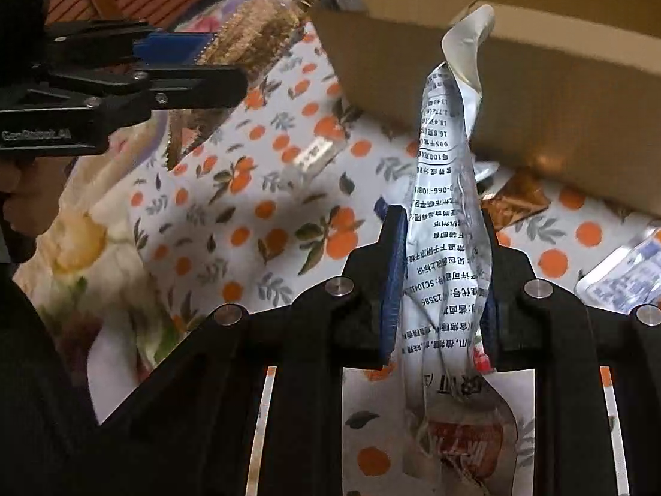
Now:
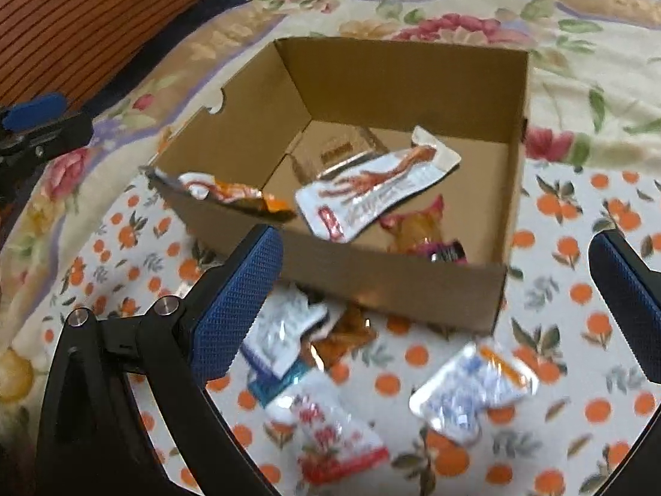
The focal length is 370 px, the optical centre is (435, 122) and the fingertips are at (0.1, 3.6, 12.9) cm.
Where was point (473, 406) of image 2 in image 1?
[651, 293]
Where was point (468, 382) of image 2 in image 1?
[645, 267]
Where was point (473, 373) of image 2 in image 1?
[651, 258]
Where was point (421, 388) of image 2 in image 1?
[590, 272]
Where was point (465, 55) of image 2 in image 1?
out of view
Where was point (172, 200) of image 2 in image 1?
[333, 32]
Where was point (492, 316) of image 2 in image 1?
out of view
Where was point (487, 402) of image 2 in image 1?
out of view
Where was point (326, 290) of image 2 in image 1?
[497, 146]
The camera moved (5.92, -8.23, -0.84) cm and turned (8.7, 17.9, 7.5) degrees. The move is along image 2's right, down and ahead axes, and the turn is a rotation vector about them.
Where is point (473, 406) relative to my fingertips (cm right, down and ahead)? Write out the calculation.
In image 1: (651, 293)
Lens distortion: too large to triangulate
Estimated depth ≈ 20.5 cm
Right of the camera ≈ 2.7 cm
Down from the camera ≈ 20.2 cm
From the fingertips = (right, down, depth) - fingertips = (2.7, 20.2, 20.5) - (0.1, 3.6, 12.9) = (2.6, 16.6, 7.6) cm
Between the fingers? no
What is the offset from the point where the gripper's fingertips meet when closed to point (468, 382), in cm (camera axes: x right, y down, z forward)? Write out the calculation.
In image 1: (645, 267)
Lens distortion: too large to triangulate
Estimated depth ≈ 22.4 cm
Right of the camera ≈ 2.4 cm
Down from the camera ≈ 19.3 cm
From the fingertips = (right, down, depth) - fingertips = (2.4, 19.3, 22.4) - (0.1, 3.6, 12.9) = (2.3, 15.7, 9.5) cm
Between the fingers? no
